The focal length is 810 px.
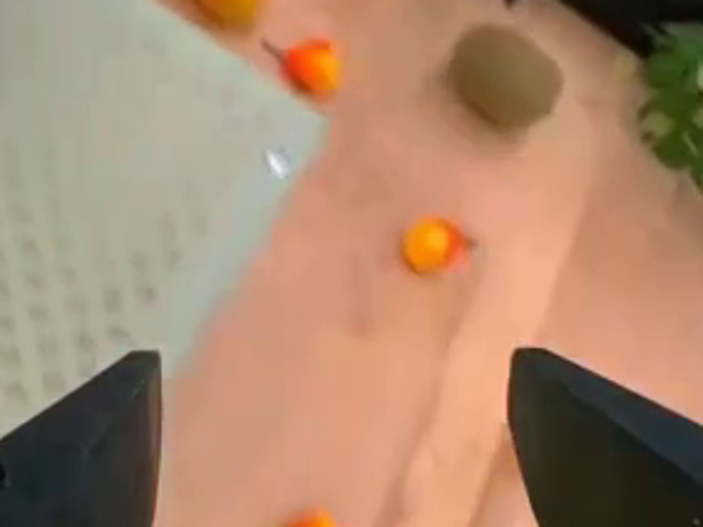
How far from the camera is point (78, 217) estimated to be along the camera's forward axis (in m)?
0.258

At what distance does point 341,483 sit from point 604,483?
0.356 metres

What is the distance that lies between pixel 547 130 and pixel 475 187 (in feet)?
0.257

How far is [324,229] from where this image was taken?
469 mm

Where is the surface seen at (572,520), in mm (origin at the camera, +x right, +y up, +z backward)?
(24, -28, -93)

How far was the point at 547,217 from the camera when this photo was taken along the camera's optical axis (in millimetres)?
537

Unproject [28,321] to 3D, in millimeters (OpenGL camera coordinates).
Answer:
(-101, -18, -242)

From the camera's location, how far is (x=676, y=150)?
56.6cm

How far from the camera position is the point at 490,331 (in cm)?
49.3

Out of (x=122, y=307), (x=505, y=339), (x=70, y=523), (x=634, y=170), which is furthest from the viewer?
(x=634, y=170)

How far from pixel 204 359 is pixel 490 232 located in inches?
7.94

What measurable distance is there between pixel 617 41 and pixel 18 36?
18.40 inches

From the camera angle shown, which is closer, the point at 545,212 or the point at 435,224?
the point at 435,224

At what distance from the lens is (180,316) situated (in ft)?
0.862

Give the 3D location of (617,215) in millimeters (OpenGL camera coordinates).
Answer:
(175, 33, -561)

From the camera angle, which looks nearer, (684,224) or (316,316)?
(316,316)

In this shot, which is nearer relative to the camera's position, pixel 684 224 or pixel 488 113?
pixel 488 113

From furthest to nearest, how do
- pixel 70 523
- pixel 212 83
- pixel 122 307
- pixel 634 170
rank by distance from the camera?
pixel 634 170, pixel 212 83, pixel 122 307, pixel 70 523

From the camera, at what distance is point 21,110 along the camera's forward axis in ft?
0.856

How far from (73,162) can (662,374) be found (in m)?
0.410

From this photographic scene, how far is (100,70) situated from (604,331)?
36.8cm

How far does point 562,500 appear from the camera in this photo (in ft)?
0.311

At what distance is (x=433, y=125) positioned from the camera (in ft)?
1.718
